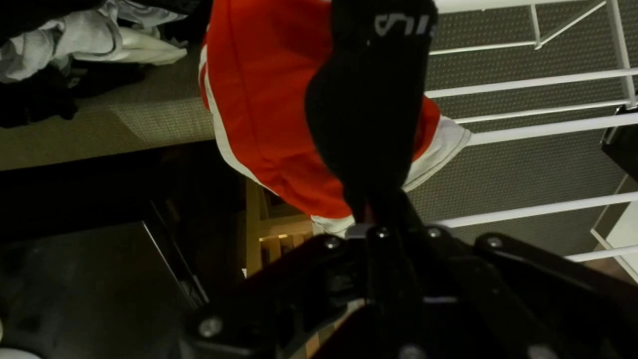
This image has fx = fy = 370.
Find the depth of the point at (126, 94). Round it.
It's roughly 0.64 metres from the lens.

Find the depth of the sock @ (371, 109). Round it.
It's roughly 0.16 metres from the lens.

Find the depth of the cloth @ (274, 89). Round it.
It's roughly 0.24 metres from the lens.

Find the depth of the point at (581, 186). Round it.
It's roughly 2.01 metres from the lens.

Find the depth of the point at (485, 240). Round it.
It's roughly 0.12 metres from the lens.

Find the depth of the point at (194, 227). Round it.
It's roughly 0.87 metres from the lens.

